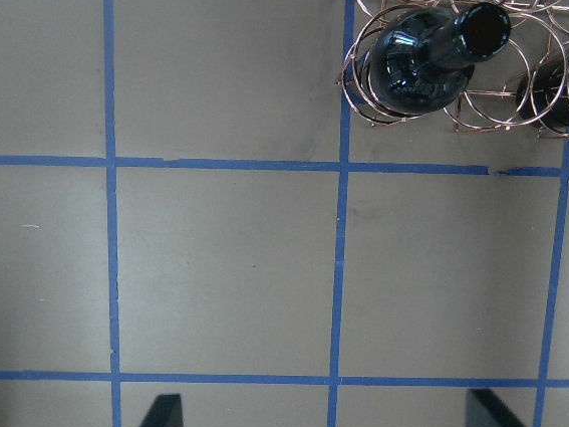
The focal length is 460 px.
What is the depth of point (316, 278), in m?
0.506
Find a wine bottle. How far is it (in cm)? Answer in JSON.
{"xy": [425, 54], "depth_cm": 28.5}
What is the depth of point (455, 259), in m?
0.506
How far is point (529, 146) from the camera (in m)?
0.489
